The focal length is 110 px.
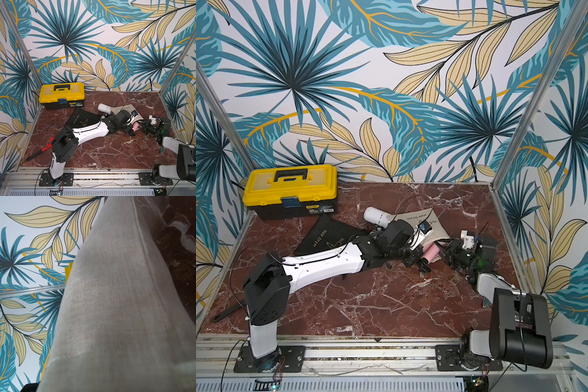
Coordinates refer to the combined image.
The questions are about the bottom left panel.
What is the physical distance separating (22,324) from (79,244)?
690 millimetres

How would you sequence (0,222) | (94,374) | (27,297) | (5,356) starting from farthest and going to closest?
(27,297) → (5,356) → (0,222) → (94,374)

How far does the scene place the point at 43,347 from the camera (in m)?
0.845

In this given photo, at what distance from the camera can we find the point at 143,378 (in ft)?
0.203

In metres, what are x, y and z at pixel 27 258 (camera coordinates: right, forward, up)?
(-0.371, 0.645, 0.177)

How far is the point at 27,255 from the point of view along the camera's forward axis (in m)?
0.622

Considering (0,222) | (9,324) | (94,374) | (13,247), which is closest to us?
(94,374)

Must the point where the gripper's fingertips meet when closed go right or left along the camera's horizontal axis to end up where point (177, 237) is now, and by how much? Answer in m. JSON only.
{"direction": "right", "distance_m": 0.090}

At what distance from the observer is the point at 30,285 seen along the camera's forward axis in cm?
90.6

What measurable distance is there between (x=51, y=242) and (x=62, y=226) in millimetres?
112

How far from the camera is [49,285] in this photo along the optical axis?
95.8cm

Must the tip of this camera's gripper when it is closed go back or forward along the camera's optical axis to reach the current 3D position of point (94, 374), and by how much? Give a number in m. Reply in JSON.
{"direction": "back", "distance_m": 0.033}

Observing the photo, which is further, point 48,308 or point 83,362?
point 48,308

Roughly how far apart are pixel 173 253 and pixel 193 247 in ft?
0.091

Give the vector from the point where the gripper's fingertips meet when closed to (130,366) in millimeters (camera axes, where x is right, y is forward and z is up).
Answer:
(5, -35, 12)

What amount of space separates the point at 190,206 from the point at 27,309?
1.041 metres

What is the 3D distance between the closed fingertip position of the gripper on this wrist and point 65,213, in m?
0.506

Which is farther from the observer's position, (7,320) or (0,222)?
(7,320)

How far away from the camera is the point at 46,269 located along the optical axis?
758 millimetres

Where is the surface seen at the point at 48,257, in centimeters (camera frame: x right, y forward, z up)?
(-27.2, 66.4, 19.2)

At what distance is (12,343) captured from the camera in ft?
2.742

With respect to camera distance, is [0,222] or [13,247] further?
[13,247]

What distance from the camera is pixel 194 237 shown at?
11.0cm

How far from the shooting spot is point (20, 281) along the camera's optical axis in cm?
83.6

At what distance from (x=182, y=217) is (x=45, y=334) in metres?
0.963

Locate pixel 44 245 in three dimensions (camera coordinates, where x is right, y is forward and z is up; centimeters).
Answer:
(-25.4, 57.9, 22.5)

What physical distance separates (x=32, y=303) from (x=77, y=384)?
99.3 centimetres
